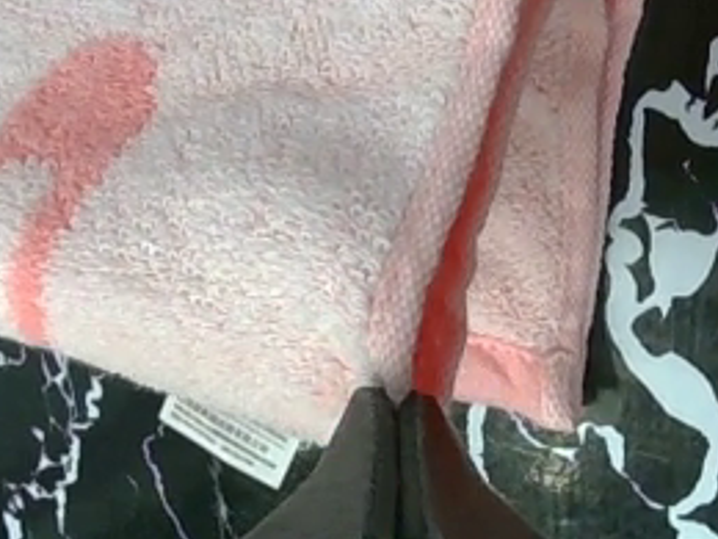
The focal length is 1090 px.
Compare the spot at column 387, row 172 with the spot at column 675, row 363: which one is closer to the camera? The spot at column 387, row 172
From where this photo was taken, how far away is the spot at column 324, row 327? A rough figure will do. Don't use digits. Six inches
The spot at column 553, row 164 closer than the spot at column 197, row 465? Yep
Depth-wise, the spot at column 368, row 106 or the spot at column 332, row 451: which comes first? The spot at column 332, row 451
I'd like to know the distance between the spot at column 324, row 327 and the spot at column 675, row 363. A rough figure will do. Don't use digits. Four inches
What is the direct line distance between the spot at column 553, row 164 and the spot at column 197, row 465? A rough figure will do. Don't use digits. Six inches
